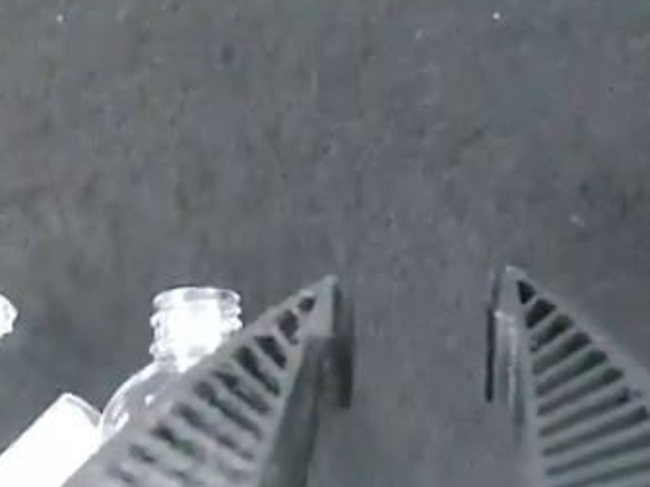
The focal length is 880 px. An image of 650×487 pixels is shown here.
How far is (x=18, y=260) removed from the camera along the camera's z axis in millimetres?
237

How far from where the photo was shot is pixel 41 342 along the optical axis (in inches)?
9.01

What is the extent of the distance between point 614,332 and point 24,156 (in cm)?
16.0

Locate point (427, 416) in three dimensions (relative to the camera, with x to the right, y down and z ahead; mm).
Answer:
(23, 39, 201)

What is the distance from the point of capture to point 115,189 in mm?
235

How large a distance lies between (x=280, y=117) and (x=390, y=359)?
0.070 m

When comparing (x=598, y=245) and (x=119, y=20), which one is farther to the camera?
(x=119, y=20)

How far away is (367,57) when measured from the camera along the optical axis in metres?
0.228

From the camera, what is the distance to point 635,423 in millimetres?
101

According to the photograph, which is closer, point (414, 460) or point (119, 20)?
point (414, 460)

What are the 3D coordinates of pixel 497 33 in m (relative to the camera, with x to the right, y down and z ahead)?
(0.044, -0.054, 0.220)

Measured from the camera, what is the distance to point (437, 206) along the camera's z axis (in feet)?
0.698

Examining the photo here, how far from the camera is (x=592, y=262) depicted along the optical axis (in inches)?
7.88

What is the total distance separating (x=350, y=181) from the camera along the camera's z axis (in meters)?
0.220

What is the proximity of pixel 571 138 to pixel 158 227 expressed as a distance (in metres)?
0.106

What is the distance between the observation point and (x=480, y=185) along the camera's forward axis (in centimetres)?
21.1

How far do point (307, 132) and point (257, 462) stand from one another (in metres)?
0.136

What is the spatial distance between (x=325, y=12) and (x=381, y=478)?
0.394 feet

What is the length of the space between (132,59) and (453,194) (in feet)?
0.322

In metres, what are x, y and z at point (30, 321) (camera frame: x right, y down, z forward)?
(-0.074, 0.019, 0.231)
